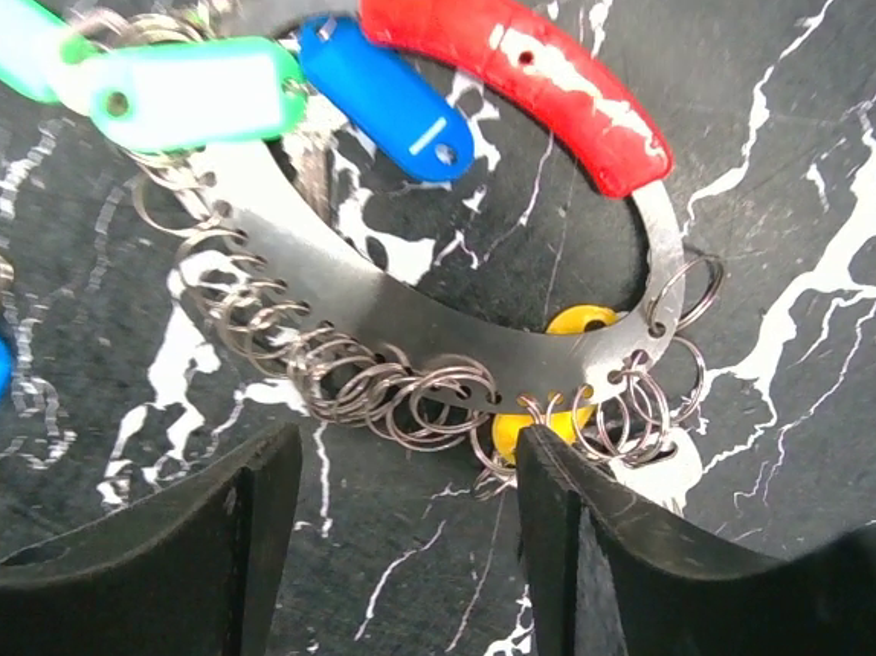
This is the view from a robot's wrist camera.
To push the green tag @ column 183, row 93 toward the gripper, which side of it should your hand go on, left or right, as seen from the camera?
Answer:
left
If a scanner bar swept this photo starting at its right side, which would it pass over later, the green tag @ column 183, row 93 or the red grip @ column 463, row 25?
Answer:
the green tag
